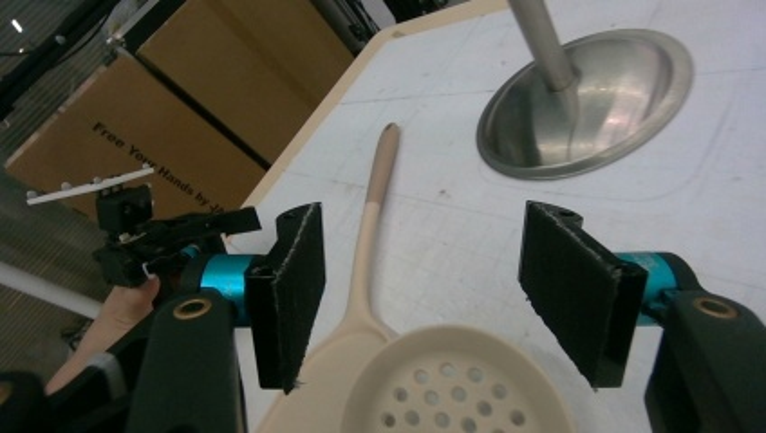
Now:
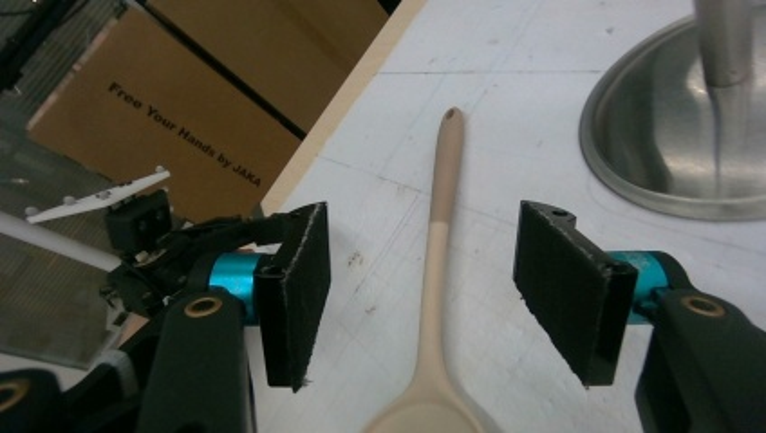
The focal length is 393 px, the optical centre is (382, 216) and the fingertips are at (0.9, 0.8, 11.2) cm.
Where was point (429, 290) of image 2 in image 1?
[360, 251]
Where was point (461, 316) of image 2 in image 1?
[386, 272]
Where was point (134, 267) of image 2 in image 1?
[117, 244]
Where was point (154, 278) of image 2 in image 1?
[135, 251]
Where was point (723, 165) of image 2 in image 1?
[573, 141]
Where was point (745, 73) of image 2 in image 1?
[570, 81]
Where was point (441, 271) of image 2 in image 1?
[371, 238]
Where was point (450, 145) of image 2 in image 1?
[386, 148]
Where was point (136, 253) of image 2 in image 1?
[119, 234]
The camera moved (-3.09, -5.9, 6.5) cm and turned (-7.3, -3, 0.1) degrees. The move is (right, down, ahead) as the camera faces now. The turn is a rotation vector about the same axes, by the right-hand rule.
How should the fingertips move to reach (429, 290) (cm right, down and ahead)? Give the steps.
In image 1: (360, 251)
Lens distortion: small
With the camera's turn undone = (360, 251) rotated by (7.3, 3, -0.1) degrees = (381, 201)
Disparity in y = 201 - 290 = -89 px
Pixels from centre = 201 - 216 = -15 px
Depth = (focal length * move down - pixels from centre * move ahead) / disparity = (393 * (-5.9) - (-15) * 6.5) / (-89) = (-2318.7 - (-97.5)) / (-89) = -2221.2 / (-89) = 25.0 cm
Right of the camera = (x - centre x) * depth / focal length = (429 - 382) * 25.0 / 393 = 3.0 cm
Down from the camera = (y - centre y) * depth / focal length = (290 - 216) * 25.0 / 393 = 4.7 cm
From the fingertips = (right, down, depth) - fingertips = (3.0, 4.7, 25.0) - (0.9, 0.8, 11.2) = (2.1, 3.9, 13.8) cm
Between the fingers? no
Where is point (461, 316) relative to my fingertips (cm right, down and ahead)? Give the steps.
In image 1: (386, 272)
Lens distortion: small
With the camera's turn undone = (386, 272) rotated by (7.3, 3, -0.1) degrees = (407, 222)
Disparity in y = 222 - 316 = -94 px
Pixels from centre = 222 - 216 = 6 px
Depth = (focal length * move down - pixels from centre * move ahead) / disparity = (393 * (-5.9) - 6 * 6.5) / (-94) = (-2318.7 - 39) / (-94) = -2357.7 / (-94) = 25.1 cm
Right of the camera = (x - centre x) * depth / focal length = (461 - 382) * 25.1 / 393 = 5.0 cm
Down from the camera = (y - centre y) * depth / focal length = (316 - 216) * 25.1 / 393 = 6.4 cm
From the fingertips = (right, down, depth) - fingertips = (5.0, 6.4, 25.1) - (0.9, 0.8, 11.2) = (4.1, 5.6, 13.9) cm
Between the fingers? no
